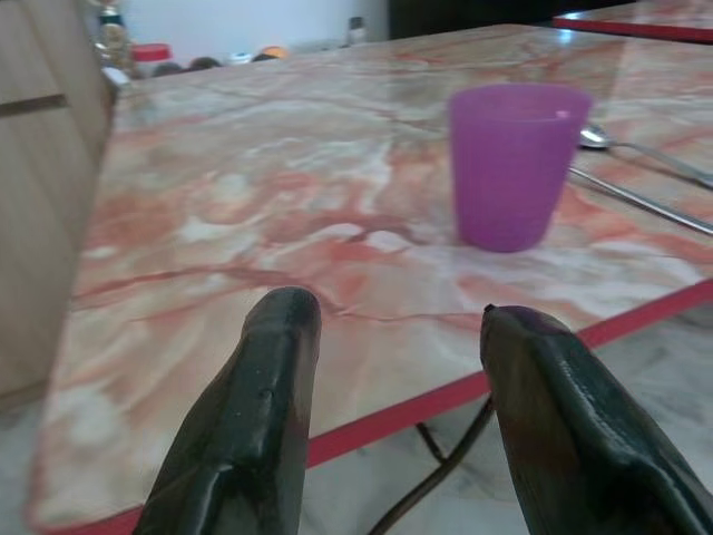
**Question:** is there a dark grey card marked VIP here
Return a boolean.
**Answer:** false

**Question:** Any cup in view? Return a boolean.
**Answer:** true

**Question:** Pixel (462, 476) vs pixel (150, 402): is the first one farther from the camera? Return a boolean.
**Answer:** true

